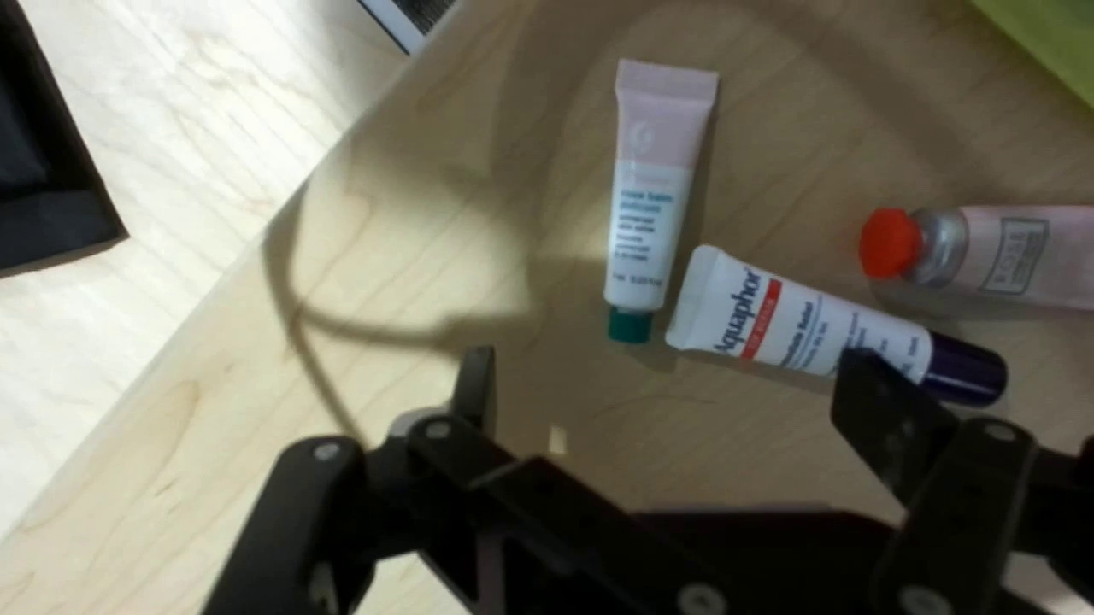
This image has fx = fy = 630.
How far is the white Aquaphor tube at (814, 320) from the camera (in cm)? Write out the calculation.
True size ≈ 8.5 cm
Edge pixels: (680, 295), (998, 355)
Size in the image = √((998 − 680)² + (355 − 295)²) = 324 px
Distance from the camera = focal length × true size ÷ size in the image = 630 × 8.5 ÷ 324 = 16.5 cm
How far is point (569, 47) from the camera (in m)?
0.15
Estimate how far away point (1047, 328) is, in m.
0.17
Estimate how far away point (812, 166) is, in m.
0.16
